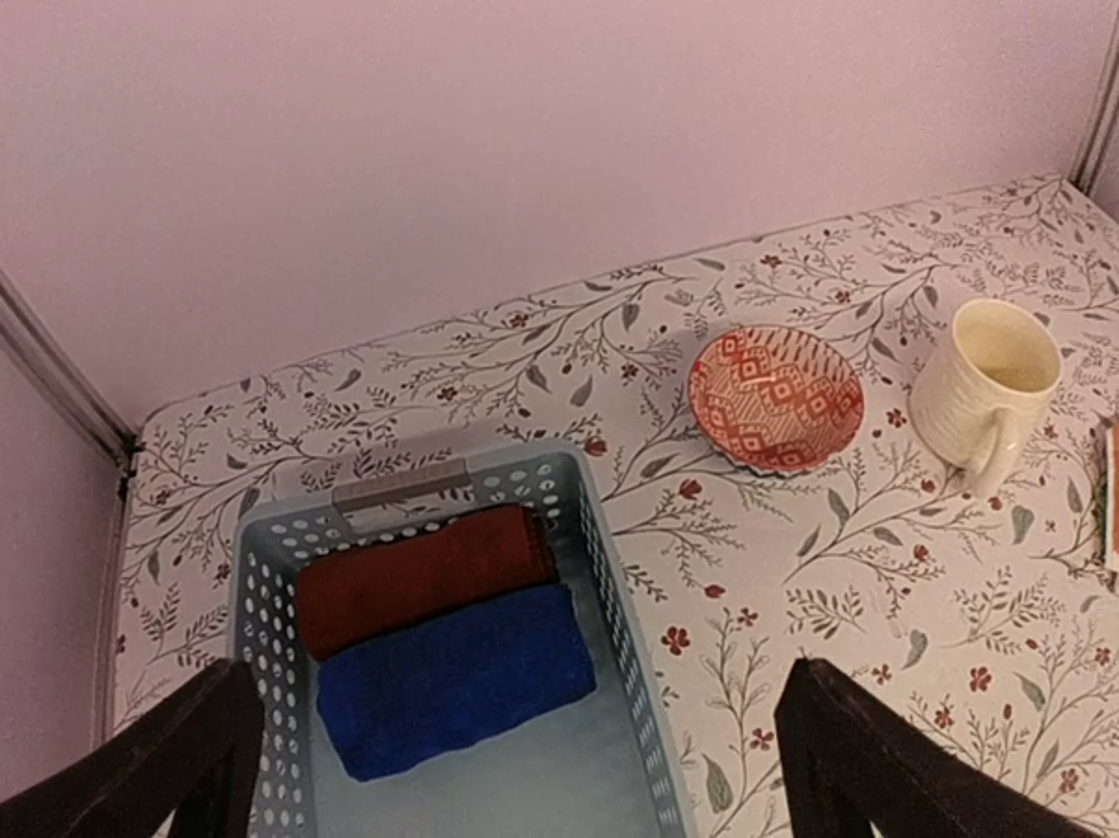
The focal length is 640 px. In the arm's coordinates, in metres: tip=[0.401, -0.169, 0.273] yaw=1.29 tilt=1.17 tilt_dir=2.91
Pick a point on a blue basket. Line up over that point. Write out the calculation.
Blue basket: at (583, 771)
Spot straight below the gripper: (583, 802)
Offset right in the image ≈ 0.001 m
Offset up in the image ≈ 0.018 m
Image right, in the arm's axes = (cos(yaw), sin(yaw)) = (cos(1.29), sin(1.29)) = (0.277, 0.961)
Image up, in the arm's axes = (-sin(yaw), cos(yaw)) = (-0.961, 0.277)
Move = offset right × image right + offset up × image up = 0.001 × (0.277, 0.961) + 0.018 × (-0.961, 0.277) = (-0.017, 0.006) m
Target = tip + move = (0.401, -0.169) + (-0.017, 0.006) = (0.384, -0.163) m
Distance to move = √((-0.017)² + 0.006²) = 0.018 m
Lined up before the move (within 0.02 m)? 0.018 < 0.02, so yes
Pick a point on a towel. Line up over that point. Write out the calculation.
Towel: at (408, 697)
Spot straight below the gripper: (583, 802)
Offset right in the image ≈ -0.082 m
Offset up in the image ≈ 0.050 m
Image right, in the arm's axes = (cos(yaw), sin(yaw)) = (cos(1.29), sin(1.29)) = (0.277, 0.961)
Image up, in the arm's axes = (-sin(yaw), cos(yaw)) = (-0.961, 0.277)
Move = offset right × image right + offset up × image up = -0.082 × (0.277, 0.961) + 0.050 × (-0.961, 0.277) = (-0.071, -0.065) m
Target = tip + move = (0.401, -0.169) + (-0.071, -0.065) = (0.330, -0.234) m
Distance to move = √((-0.071)² + (-0.065)²) = 0.096 m
Lined up before the move (within 0.02 m)? 0.096 ≥ 0.02, so no
